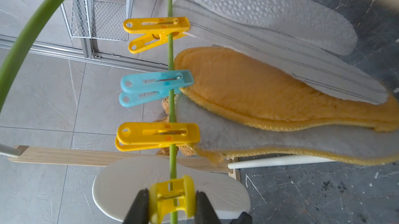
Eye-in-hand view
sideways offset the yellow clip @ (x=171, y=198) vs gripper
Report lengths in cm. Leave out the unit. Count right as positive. -0.2
